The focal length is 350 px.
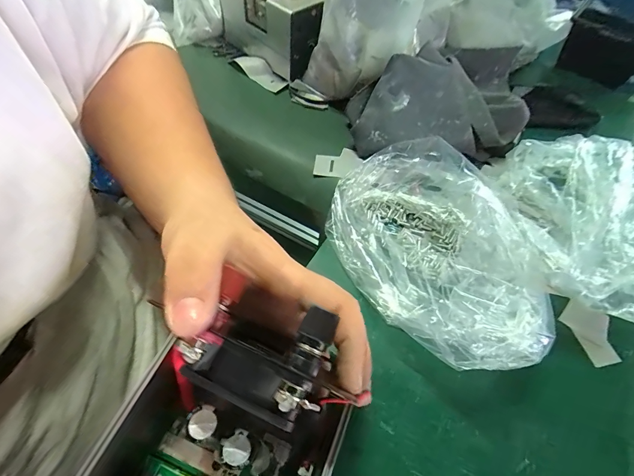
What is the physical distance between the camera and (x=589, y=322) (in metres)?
0.274

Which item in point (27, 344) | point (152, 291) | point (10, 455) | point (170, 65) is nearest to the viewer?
point (10, 455)

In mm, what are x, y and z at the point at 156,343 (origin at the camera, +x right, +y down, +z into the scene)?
(-151, 99, 327)

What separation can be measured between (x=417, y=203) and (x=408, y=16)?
17.7 cm

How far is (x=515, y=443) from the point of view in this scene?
223 mm

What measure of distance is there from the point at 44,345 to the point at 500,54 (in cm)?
51.8

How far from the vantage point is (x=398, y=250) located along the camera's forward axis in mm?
294

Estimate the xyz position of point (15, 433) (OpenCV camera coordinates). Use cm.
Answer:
(-18.2, 11.8, 21.0)

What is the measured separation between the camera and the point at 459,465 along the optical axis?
215mm

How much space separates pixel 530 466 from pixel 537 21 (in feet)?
1.650

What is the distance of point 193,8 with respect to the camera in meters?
0.445

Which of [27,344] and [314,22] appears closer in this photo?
[27,344]

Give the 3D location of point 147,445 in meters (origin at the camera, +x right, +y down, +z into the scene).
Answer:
(-0.097, 0.119, 0.199)

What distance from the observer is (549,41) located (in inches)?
18.27

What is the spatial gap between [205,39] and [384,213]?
1.095ft

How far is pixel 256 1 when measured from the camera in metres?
0.386

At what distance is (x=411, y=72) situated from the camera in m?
0.328

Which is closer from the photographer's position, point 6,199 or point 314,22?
point 6,199

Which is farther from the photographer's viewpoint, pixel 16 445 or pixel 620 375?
pixel 620 375

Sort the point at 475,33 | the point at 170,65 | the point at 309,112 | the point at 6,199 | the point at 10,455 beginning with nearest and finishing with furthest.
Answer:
the point at 6,199, the point at 10,455, the point at 170,65, the point at 309,112, the point at 475,33

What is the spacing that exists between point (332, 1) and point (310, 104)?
9.9cm

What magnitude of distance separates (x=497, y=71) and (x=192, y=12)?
0.384 metres

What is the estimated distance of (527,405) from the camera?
0.771 ft
